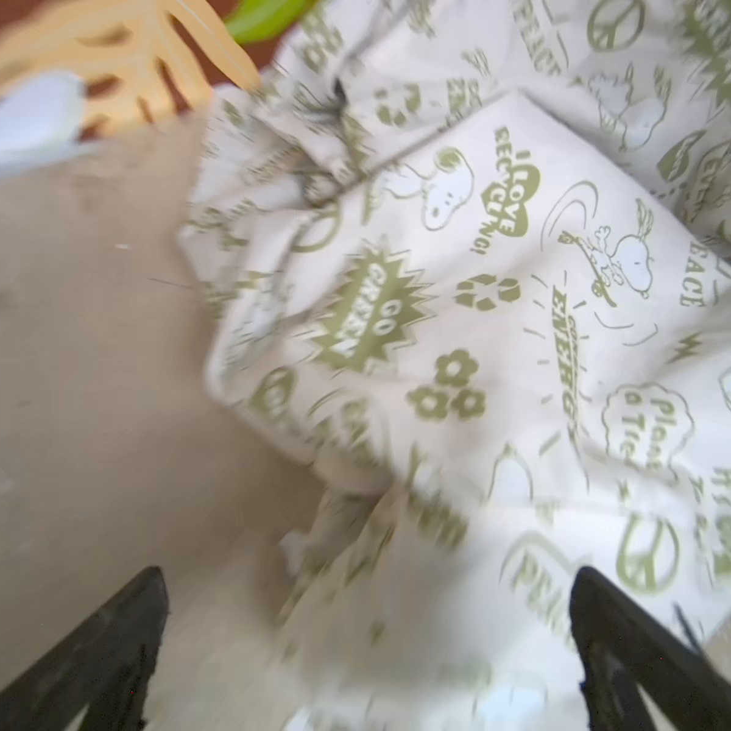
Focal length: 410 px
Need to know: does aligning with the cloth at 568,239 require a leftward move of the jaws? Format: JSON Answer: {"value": false}
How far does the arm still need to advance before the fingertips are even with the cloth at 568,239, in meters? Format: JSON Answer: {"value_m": 0.146}
